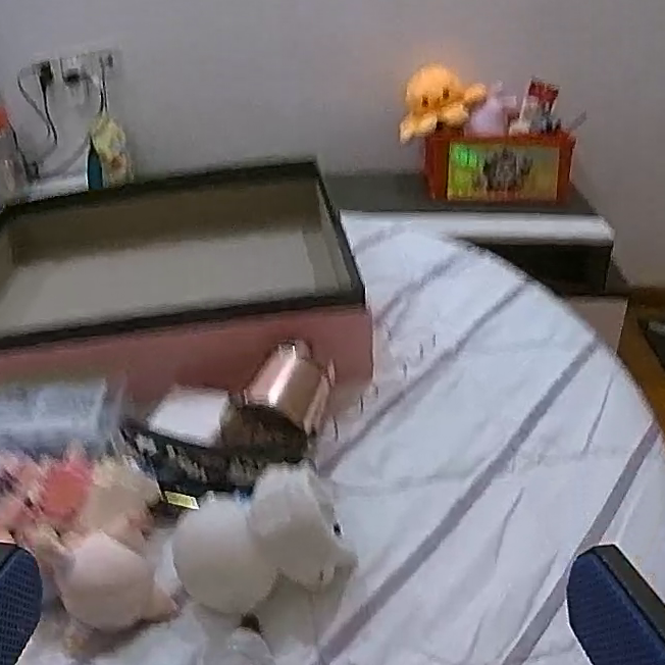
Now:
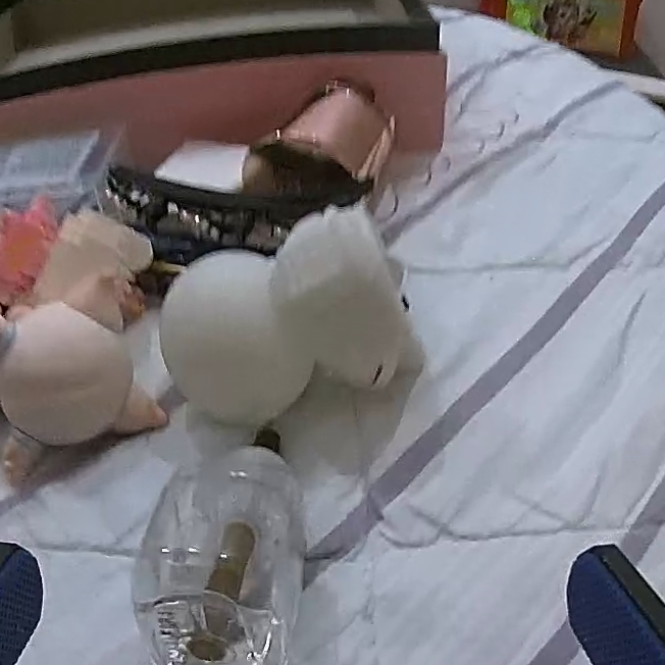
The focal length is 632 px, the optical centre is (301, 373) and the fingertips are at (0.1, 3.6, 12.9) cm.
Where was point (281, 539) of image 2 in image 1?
out of view
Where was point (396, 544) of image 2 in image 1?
out of view
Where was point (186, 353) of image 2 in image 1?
[193, 570]
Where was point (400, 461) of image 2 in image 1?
[340, 632]
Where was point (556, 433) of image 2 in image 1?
[449, 604]
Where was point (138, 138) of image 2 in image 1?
[136, 383]
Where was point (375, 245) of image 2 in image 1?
[314, 495]
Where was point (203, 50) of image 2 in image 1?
[183, 318]
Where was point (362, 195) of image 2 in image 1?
[306, 448]
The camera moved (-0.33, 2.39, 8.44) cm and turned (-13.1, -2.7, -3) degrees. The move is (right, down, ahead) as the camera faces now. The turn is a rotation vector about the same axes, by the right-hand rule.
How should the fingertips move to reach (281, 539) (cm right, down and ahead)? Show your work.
Match in image 1: out of view, so can't triangulate
Depth ~ 13.9 cm
Right of the camera ~ -0.4 cm
Down from the camera ~ 3.8 cm
Offset = (right, down, depth) - fingertips = (-0.4, 3.8, 13.9) - (0.1, 3.6, 12.9) = (-0.5, 0.2, 1.0) cm
Between the fingers? maybe
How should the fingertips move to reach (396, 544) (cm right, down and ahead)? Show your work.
Match in image 1: out of view, so can't triangulate
Depth ~ 14.6 cm
Right of the camera ~ 2.3 cm
Down from the camera ~ 4.1 cm
Offset = (right, down, depth) - fingertips = (2.3, 4.1, 14.6) - (0.1, 3.6, 12.9) = (2.2, 0.5, 1.7) cm
Between the fingers? no
